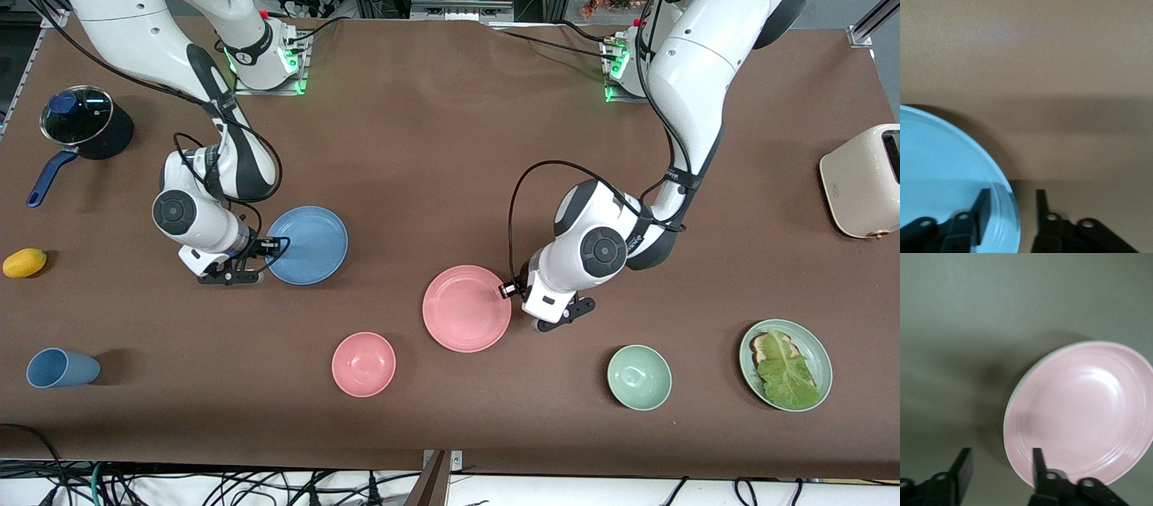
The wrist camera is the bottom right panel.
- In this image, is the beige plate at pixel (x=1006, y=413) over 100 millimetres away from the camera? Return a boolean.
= True
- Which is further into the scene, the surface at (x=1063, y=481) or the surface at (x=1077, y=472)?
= surface at (x=1077, y=472)
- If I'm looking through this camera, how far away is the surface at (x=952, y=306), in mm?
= 207
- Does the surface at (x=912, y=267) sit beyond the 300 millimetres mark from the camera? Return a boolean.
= False
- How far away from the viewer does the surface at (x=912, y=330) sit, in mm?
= 204
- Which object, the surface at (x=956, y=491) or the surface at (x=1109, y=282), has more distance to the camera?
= surface at (x=1109, y=282)
